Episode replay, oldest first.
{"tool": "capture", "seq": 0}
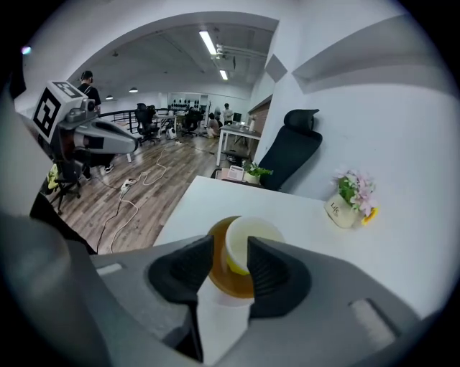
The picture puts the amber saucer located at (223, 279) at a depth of 10.5 cm.
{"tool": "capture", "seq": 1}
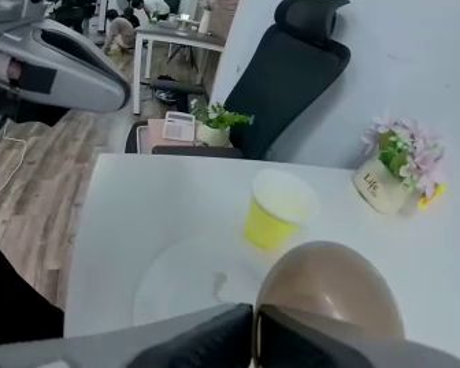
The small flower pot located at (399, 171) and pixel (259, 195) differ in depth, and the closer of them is pixel (259, 195).
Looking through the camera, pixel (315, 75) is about 55.7 cm away.
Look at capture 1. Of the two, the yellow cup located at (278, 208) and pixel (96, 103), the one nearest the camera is pixel (96, 103).
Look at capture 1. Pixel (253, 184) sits 20.5 cm from the camera.
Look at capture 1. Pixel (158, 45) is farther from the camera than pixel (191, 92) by 310.8 cm.
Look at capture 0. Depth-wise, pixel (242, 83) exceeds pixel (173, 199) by 248.4 cm.
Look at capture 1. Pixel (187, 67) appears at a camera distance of 337.4 cm.
